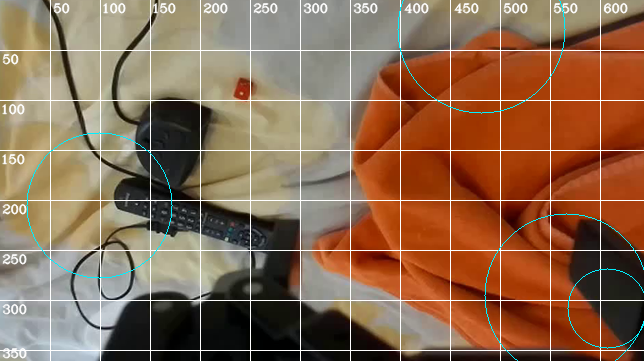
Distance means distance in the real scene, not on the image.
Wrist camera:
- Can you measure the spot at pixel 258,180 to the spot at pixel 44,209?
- The distance is about 29.4cm.
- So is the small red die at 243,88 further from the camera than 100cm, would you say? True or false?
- False.
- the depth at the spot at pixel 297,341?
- Roughly 9.0cm from the viewpoint.
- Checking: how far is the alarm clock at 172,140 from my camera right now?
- Somewhere near 53.2cm.
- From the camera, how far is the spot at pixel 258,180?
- The camera is 57.5cm from the spot at pixel 258,180.
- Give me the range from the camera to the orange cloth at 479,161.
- It's 46.6cm away.
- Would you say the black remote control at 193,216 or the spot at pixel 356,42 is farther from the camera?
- The black remote control at 193,216 is the more distant one.
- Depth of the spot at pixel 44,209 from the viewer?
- 65.3cm or so.
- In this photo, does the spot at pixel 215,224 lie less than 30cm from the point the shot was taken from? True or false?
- False.
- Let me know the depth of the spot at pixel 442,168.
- Close to 46.4cm.
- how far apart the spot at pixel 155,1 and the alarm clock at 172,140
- Looks like 13.7cm.
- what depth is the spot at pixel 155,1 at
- It's roughly 47.9cm from the lens.
